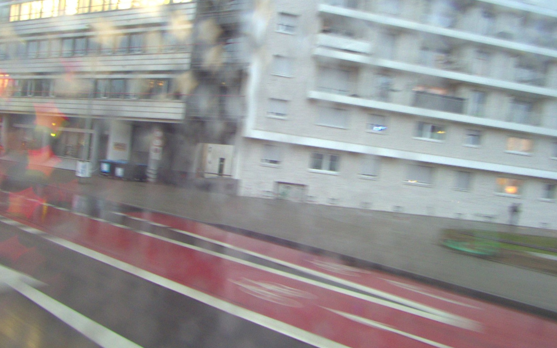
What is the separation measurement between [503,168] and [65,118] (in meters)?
35.4

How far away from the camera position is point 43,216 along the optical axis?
27.5ft

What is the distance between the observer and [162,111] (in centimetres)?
2368

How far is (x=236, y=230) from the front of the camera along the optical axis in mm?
10090

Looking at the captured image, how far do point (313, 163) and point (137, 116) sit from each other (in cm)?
1286

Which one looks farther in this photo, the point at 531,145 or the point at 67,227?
the point at 531,145

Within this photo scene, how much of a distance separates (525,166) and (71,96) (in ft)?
117

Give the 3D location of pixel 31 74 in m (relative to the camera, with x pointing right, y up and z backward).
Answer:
(-21.61, 8.37, -29.13)

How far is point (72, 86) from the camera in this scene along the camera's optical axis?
26.8 meters

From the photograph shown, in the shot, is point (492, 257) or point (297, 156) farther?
point (297, 156)

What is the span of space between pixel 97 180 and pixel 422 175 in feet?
74.7

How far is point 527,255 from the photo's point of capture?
10.5m

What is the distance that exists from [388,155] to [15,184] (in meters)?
33.2

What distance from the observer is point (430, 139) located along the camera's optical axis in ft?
80.0

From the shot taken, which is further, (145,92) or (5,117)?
(5,117)

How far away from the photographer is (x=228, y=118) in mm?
23294

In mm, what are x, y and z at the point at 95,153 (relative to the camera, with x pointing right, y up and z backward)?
(-14509, 1578, -26246)

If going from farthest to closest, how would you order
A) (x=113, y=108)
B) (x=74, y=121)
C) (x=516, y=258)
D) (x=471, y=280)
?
1. (x=74, y=121)
2. (x=113, y=108)
3. (x=516, y=258)
4. (x=471, y=280)

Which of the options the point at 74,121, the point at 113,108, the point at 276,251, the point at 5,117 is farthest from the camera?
the point at 5,117

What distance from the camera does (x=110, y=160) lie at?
2684cm

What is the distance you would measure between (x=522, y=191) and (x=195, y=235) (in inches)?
1076

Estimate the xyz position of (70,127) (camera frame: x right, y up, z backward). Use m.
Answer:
(-17.94, 3.87, -28.64)

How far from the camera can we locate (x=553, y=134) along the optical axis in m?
24.9
